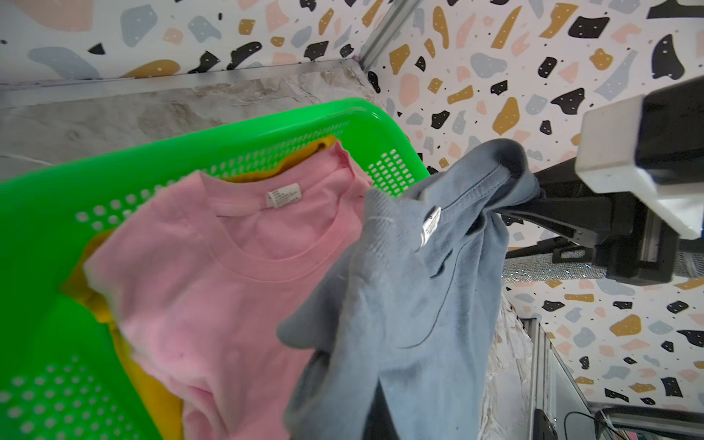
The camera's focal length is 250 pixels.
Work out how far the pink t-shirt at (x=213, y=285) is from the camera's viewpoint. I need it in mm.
162 mm

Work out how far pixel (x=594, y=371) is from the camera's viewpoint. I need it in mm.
593 mm

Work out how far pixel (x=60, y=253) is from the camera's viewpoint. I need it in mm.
124 mm

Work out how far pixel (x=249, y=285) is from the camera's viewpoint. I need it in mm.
181 mm

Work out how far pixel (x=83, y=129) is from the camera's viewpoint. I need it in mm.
203 mm

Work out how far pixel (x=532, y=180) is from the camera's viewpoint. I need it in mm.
179 mm

